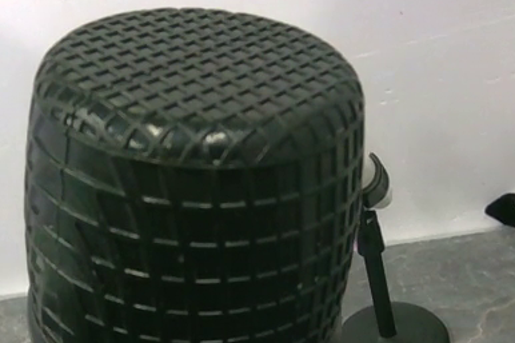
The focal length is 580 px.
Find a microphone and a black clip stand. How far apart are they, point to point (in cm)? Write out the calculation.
Microphone: pixel (198, 124), depth: about 5.6 cm
Black clip stand: pixel (394, 334), depth: about 56.7 cm
Offset across the image: about 22.5 cm
Depth offset = 56.7 - 5.6 = 51.1 cm
Straight-line distance = sqrt(offset across the image^2 + depth offset^2) = sqrt(22.5^2 + 51.1^2) = 55.8 cm
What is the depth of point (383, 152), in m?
0.692
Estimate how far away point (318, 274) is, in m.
0.068
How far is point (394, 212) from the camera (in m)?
0.728
